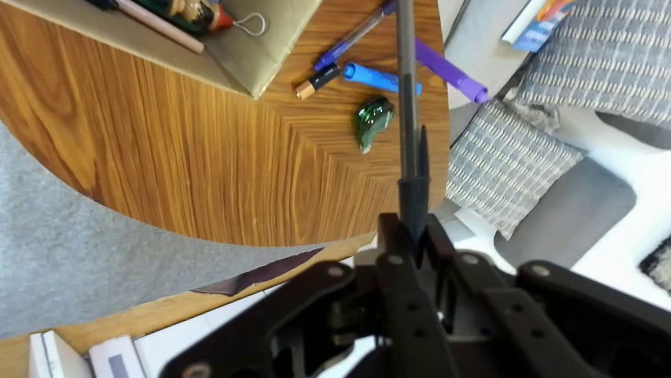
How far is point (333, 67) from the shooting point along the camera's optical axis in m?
0.421

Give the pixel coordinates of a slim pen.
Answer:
(408, 107)

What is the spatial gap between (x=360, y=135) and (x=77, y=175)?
0.301 meters

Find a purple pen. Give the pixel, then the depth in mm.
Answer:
(354, 37), 414 mm

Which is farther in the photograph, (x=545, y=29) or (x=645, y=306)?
(x=545, y=29)

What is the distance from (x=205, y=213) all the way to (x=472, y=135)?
1.431 metres

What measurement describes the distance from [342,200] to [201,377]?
53.3 centimetres

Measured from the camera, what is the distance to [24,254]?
0.933 metres

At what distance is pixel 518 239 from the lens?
188.5 centimetres

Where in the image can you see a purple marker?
(450,71)

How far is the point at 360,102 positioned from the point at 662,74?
4.057ft

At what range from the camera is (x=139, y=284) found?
1163mm

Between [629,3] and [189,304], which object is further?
[189,304]

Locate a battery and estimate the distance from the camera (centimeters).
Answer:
(317, 81), 42.0 centimeters

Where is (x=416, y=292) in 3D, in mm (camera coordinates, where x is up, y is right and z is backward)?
(-25, 20, -103)

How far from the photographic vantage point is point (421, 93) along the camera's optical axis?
0.545 m

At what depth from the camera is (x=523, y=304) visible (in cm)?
9.9

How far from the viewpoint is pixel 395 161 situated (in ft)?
2.050

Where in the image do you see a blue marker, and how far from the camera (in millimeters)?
[372,76], 453 millimeters

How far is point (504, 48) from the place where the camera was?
1.002 meters

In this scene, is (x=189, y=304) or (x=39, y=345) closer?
(x=39, y=345)

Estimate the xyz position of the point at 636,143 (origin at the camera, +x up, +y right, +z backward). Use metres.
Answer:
(0.168, 1.120, -1.594)
